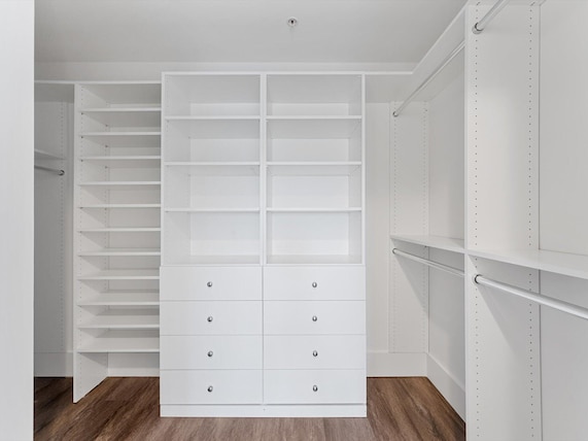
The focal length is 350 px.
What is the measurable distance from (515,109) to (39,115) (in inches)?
130

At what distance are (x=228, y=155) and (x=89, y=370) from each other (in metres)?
1.89

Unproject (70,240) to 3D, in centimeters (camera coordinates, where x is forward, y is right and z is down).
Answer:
(281, -180, 16)

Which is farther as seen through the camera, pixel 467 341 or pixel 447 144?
pixel 447 144

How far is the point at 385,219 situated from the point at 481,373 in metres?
1.46

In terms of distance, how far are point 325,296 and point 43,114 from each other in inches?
105

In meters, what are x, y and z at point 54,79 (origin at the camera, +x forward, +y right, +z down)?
(2.78, -1.92, -1.12)

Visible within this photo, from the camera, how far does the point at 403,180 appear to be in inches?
108

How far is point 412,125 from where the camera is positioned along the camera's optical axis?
2744 mm

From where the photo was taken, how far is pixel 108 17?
6.93 feet

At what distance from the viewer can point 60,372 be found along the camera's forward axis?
2.77 meters

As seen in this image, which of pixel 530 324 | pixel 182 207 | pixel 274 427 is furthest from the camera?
pixel 182 207

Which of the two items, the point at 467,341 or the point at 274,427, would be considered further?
the point at 274,427

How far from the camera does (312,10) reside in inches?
80.2

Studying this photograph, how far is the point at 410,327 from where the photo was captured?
2.75 meters

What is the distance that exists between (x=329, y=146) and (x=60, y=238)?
228cm

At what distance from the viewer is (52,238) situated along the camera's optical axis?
2808 mm

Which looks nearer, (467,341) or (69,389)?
(467,341)

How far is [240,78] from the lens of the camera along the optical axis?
7.42 ft

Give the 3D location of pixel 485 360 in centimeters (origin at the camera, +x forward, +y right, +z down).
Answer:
(147, 82, 59)

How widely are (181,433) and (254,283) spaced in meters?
0.96

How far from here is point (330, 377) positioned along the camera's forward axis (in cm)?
219

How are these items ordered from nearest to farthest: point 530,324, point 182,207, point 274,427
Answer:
1. point 530,324
2. point 274,427
3. point 182,207
